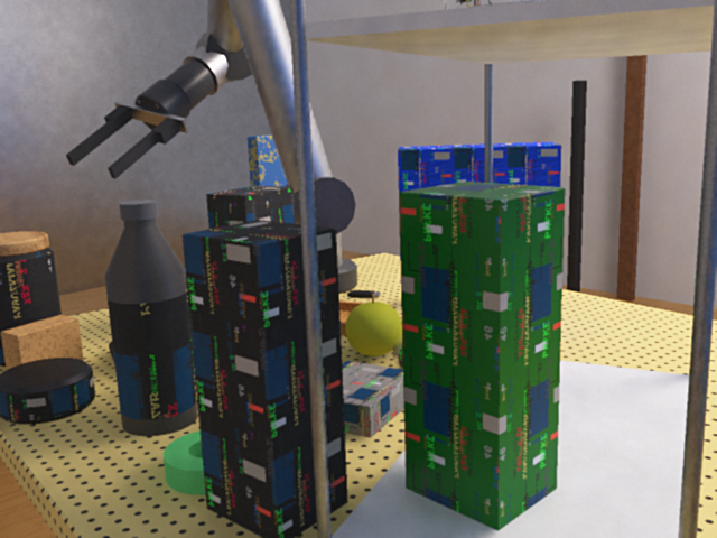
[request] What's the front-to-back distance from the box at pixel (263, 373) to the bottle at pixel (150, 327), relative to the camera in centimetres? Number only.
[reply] 16.4
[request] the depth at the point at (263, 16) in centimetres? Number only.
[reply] 94.9
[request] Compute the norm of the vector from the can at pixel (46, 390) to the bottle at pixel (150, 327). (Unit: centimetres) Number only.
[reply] 12.8
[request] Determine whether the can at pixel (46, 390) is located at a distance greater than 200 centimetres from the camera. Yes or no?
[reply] No
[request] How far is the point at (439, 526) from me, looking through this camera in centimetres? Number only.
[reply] 45.0
